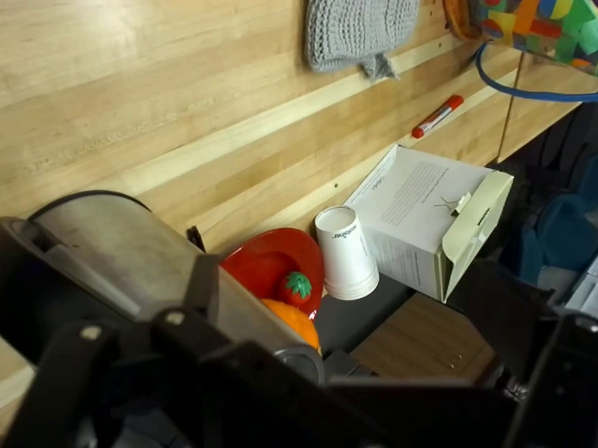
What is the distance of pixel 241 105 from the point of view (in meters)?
0.46

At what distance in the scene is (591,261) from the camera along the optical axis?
493.4cm

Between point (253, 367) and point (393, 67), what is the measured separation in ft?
1.96

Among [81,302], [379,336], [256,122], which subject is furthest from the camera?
[379,336]

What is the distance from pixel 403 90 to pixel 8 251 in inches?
23.72

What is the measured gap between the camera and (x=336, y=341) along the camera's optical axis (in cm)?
336.5

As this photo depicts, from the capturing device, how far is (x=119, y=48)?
1.117 feet

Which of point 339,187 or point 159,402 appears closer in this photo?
point 159,402

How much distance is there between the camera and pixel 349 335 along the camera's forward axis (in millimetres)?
3501

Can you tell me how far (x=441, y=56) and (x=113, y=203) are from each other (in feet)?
1.93

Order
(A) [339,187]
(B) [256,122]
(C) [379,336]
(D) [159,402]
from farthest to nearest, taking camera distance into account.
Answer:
1. (C) [379,336]
2. (A) [339,187]
3. (B) [256,122]
4. (D) [159,402]

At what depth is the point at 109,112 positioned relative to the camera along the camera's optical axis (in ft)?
1.16

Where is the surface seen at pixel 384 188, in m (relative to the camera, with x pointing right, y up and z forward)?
(0.124, 0.052, 0.684)

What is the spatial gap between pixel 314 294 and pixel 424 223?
0.18 m

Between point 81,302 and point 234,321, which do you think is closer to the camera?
point 81,302

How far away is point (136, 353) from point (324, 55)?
43.4cm

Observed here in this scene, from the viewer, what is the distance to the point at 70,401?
0.275 ft

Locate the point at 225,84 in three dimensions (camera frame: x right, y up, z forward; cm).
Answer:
(-7.0, 13.3, 43.1)

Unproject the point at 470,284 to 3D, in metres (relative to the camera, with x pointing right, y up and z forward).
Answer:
(0.060, -0.021, 0.166)

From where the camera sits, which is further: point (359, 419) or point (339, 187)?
point (339, 187)

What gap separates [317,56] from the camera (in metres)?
0.48

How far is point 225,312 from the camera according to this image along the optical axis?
257 mm
